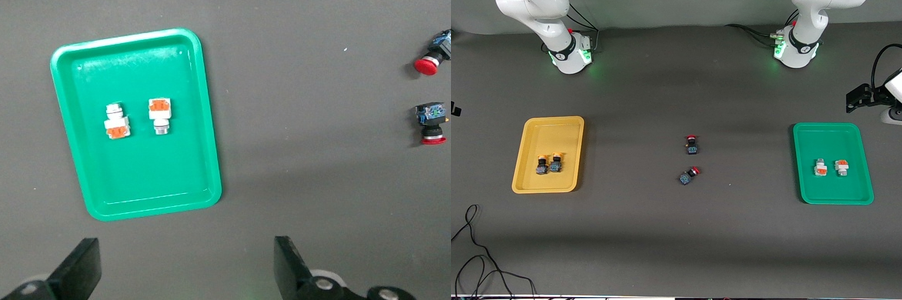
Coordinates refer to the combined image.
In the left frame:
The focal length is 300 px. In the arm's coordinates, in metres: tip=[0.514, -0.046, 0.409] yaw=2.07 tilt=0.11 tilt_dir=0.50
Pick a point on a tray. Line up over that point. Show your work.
Tray: at (152, 179)
Going straight down, the gripper lands at: (201, 135)
Offset right in the picture ≈ -0.100 m
Offset up in the picture ≈ -0.090 m
Picture right, in the arm's axes = (cos(yaw), sin(yaw)) = (cos(2.07), sin(2.07)) = (-0.479, 0.878)
Picture up, in the arm's axes = (-sin(yaw), cos(yaw)) = (-0.878, -0.479)
Move = offset right * picture right + offset up * picture up = -0.100 * (-0.479, 0.878) + (-0.090) * (-0.878, -0.479) = (0.127, -0.045) m
Target = tip + move = (0.514, -0.046) + (0.127, -0.045) = (0.641, -0.091) m
Length of the move = sqrt(0.127^2 + (-0.045)^2) = 0.135 m
Lined up before moving (within 0.02 m)? 0.135 >= 0.02, so no
